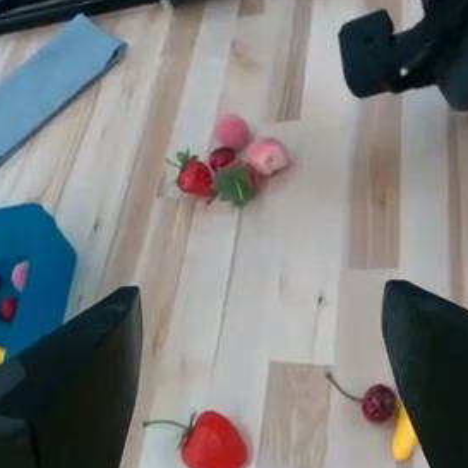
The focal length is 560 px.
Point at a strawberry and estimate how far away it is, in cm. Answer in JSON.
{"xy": [211, 444], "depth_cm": 36.2}
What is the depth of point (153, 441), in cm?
40.7
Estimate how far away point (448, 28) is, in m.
0.34
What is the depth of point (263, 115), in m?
0.54
